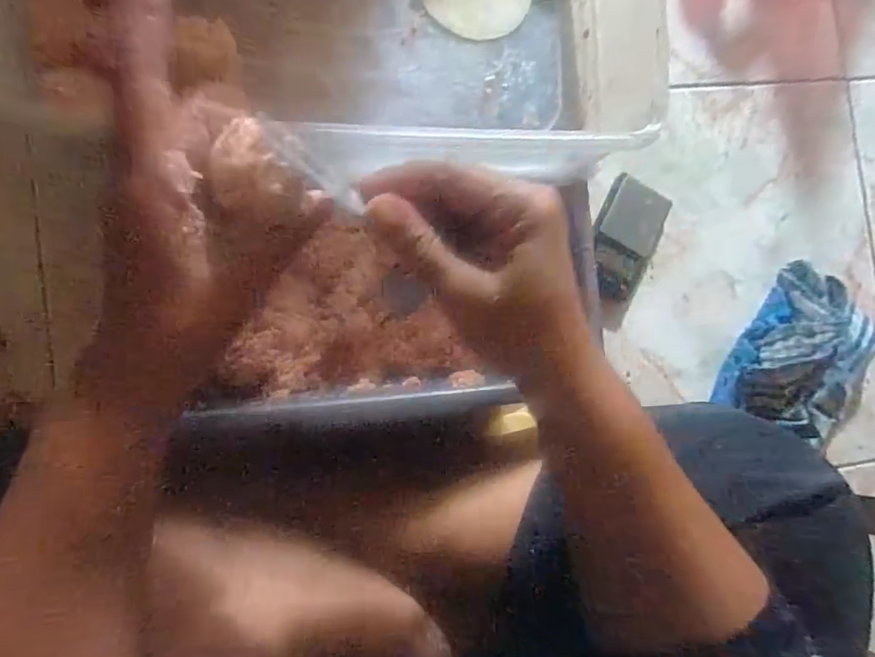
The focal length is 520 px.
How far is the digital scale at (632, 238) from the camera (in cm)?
49.3
